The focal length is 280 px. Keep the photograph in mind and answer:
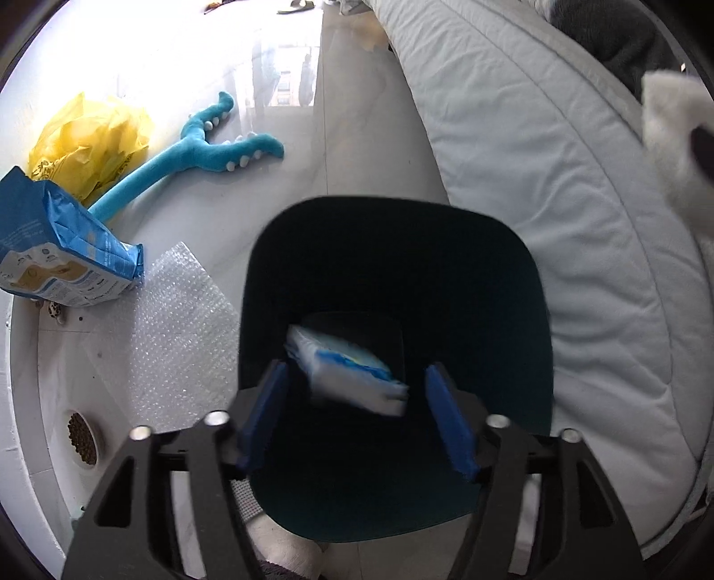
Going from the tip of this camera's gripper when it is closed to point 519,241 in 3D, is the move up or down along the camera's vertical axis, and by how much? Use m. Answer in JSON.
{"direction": "up", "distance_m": 0.079}

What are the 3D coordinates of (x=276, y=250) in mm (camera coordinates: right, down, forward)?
(-48, -28, 161)

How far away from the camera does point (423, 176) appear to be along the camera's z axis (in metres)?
0.553

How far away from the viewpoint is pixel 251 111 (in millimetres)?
521

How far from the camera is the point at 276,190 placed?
475 millimetres

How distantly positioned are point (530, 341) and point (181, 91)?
3.129 feet

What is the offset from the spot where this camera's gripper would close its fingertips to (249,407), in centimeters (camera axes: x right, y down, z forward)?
(-3.5, 0.3, -4.7)

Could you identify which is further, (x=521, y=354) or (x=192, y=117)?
(x=192, y=117)

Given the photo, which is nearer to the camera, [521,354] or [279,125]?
[521,354]

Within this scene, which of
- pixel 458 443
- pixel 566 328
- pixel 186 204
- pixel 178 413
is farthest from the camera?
pixel 186 204

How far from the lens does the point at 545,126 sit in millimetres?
161

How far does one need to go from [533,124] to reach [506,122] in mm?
35

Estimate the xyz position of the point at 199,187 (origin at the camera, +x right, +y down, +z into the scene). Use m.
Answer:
(-0.304, -0.211, 0.445)

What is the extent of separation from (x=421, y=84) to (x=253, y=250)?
0.394 meters

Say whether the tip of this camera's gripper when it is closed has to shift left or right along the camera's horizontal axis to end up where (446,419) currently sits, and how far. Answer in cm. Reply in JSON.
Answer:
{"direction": "right", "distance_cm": 3.4}

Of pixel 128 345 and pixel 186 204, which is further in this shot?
pixel 186 204

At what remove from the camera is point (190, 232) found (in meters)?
0.420

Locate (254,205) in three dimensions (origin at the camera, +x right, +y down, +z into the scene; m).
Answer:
(-0.183, -0.165, 0.459)

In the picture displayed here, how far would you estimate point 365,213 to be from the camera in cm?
17.7

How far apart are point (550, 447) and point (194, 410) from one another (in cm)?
44.4

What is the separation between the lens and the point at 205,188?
447mm

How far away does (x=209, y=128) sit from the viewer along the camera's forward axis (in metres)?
0.469

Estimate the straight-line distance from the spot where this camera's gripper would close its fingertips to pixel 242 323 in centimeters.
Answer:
6.3

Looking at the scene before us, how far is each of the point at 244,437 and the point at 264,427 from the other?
15 mm

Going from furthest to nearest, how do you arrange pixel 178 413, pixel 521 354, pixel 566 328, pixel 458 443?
pixel 178 413, pixel 521 354, pixel 566 328, pixel 458 443

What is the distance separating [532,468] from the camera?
0.060 m

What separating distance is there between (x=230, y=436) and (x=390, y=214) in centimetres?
16.2
